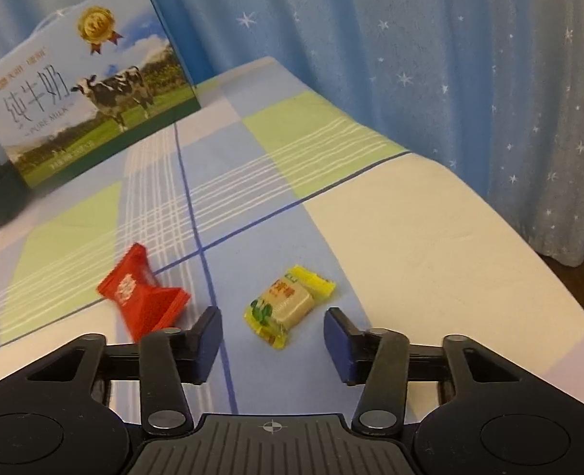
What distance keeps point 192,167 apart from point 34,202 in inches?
11.41

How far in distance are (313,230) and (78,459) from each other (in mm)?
196

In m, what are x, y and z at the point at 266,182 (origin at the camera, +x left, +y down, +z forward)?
(0.019, -0.043, 0.277)

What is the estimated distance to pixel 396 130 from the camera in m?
0.69

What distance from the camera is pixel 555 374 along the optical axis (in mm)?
120

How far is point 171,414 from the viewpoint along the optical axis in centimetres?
5.8

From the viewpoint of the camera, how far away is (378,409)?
2.44 inches

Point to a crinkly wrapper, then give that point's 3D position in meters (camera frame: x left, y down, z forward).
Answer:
[285,305], at (0.003, 0.035, 0.181)

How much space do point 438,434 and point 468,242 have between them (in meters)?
0.15

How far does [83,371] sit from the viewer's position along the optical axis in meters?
0.07

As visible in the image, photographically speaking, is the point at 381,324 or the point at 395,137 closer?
the point at 381,324

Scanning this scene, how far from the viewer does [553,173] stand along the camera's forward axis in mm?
753

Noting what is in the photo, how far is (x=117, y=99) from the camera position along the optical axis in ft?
1.29

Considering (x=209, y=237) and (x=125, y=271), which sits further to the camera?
(x=209, y=237)

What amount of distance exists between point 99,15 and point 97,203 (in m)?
0.23

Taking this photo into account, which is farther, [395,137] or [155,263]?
[395,137]

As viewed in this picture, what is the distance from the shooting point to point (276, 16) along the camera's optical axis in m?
0.53

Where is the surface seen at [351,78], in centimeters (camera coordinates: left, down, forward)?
(-11.1, -29.1, 61.3)
